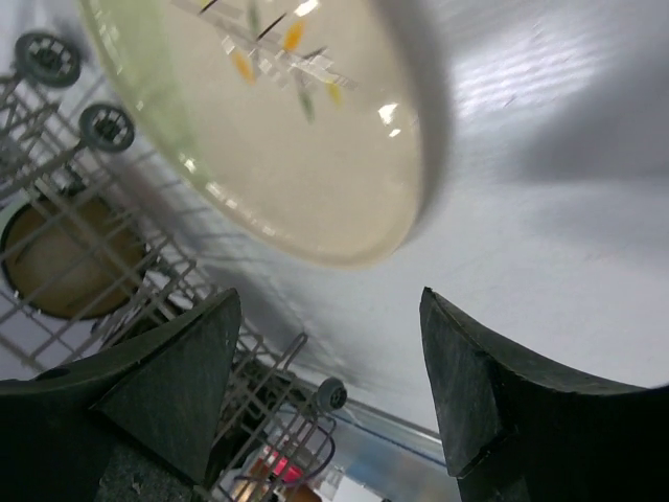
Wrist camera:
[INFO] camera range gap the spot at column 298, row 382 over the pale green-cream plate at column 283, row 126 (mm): 404
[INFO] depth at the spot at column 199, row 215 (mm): 362
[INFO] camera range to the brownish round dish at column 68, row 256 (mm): 374
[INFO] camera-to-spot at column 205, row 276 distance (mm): 468
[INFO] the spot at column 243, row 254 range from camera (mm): 367
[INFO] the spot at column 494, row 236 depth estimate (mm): 179
